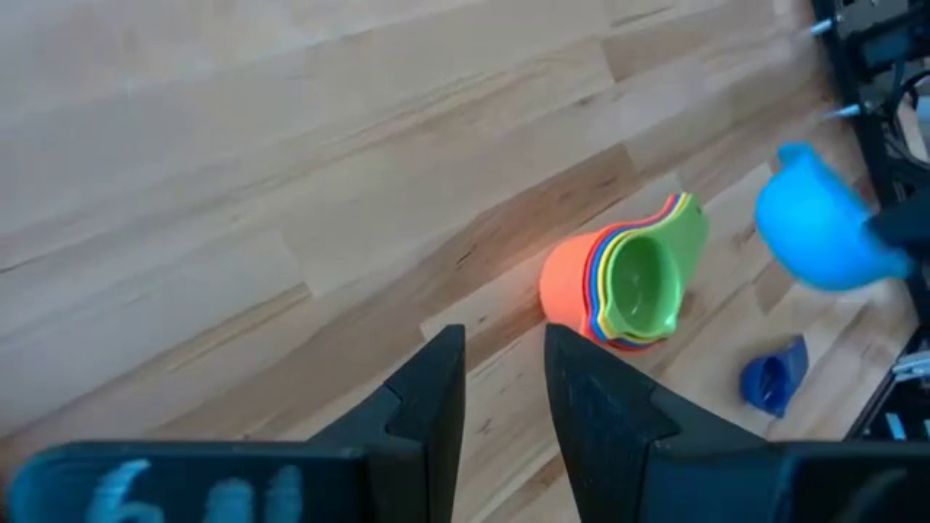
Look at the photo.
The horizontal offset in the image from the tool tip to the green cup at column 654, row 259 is 11 cm right.
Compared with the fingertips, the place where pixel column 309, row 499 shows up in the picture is lower.
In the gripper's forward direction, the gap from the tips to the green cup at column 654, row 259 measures 20 cm.
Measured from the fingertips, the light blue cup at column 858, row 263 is 18 cm away.
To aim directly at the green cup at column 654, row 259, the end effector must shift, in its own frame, down.
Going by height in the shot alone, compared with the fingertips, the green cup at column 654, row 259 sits higher.
